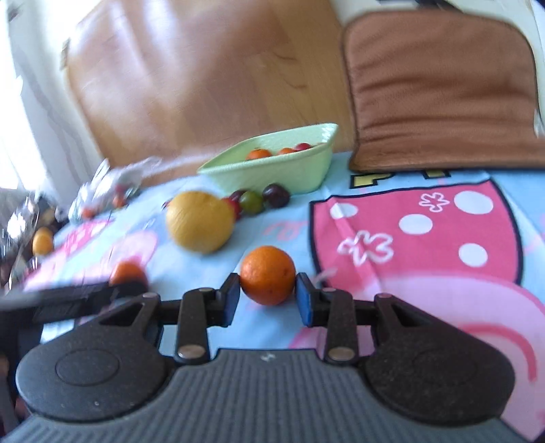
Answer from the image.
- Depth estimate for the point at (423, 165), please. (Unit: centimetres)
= 23.1
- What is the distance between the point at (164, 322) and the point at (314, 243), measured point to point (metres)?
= 0.141
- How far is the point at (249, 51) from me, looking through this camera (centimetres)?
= 36.9
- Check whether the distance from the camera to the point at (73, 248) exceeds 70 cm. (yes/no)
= No
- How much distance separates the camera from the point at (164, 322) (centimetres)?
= 8.5
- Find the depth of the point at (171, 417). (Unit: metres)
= 0.034
